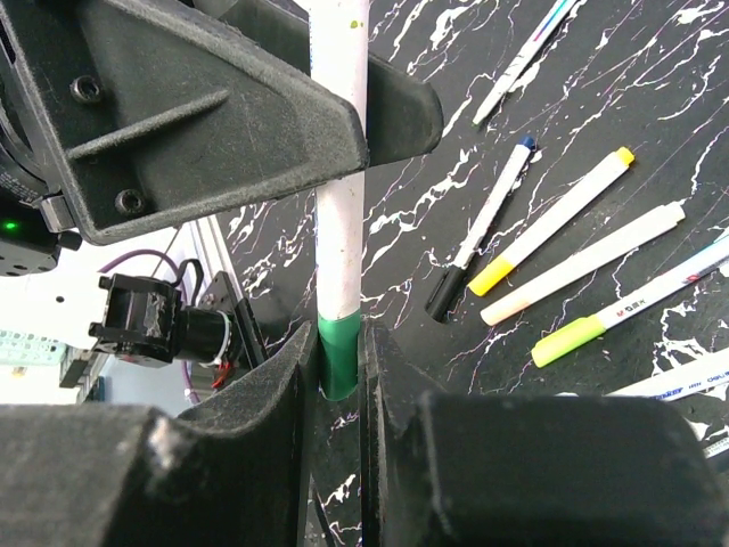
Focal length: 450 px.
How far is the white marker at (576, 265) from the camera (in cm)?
24.2
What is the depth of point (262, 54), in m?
0.10
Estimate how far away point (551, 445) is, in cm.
3.2
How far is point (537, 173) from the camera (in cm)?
29.9
